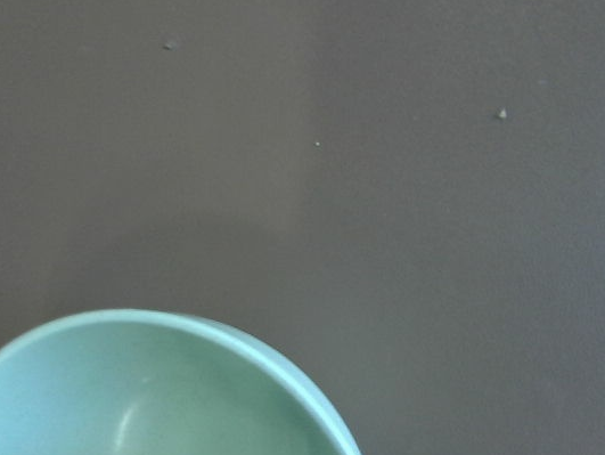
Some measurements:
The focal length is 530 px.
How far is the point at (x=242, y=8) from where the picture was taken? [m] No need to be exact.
I'd say 0.19 metres.

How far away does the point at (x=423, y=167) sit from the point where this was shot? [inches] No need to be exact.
7 inches from the camera.

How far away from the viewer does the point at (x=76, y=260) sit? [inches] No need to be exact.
8 inches, roughly.

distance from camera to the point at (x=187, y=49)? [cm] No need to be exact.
Somewhere near 19 centimetres.

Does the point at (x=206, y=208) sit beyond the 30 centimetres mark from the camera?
no

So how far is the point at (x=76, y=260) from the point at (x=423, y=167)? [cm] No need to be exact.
Just about 13 centimetres.

